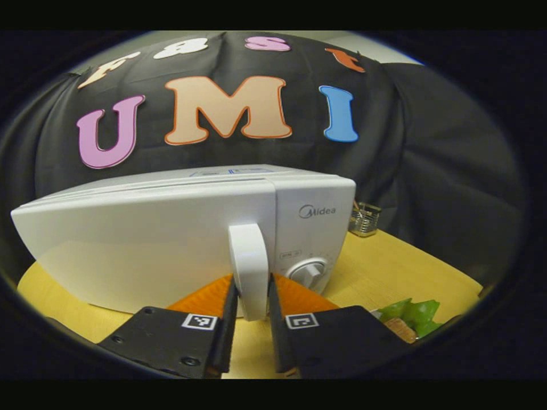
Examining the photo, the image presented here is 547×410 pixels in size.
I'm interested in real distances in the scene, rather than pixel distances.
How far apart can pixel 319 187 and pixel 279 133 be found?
1.383 feet

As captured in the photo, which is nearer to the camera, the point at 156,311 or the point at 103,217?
the point at 156,311

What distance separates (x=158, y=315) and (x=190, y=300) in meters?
0.030

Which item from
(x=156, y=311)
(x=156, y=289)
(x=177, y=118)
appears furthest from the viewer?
(x=177, y=118)

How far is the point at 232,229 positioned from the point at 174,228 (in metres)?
0.041

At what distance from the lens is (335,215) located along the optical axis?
14.8cm

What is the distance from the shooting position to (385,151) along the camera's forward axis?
1.776 ft

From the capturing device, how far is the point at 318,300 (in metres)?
0.093

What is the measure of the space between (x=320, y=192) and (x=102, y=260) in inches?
8.02

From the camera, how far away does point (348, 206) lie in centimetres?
14.9

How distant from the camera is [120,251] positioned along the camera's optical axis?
105 mm

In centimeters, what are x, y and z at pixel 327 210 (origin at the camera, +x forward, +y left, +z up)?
(14.3, -4.4, -0.5)

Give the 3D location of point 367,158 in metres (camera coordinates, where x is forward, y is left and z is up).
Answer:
(0.520, -0.309, 0.172)

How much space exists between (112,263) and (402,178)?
0.851 meters

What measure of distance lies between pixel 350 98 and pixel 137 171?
28.03 inches

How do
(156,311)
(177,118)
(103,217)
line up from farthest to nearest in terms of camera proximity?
(177,118) > (103,217) > (156,311)

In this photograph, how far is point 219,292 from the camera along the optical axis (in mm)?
101

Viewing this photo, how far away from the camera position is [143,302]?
129 millimetres

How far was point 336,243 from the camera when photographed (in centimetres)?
16.1

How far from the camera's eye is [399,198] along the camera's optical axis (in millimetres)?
629

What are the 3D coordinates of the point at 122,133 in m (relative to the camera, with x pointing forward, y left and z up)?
(0.346, 0.420, 0.241)

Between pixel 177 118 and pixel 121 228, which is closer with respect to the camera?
pixel 121 228

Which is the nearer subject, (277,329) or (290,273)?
(277,329)
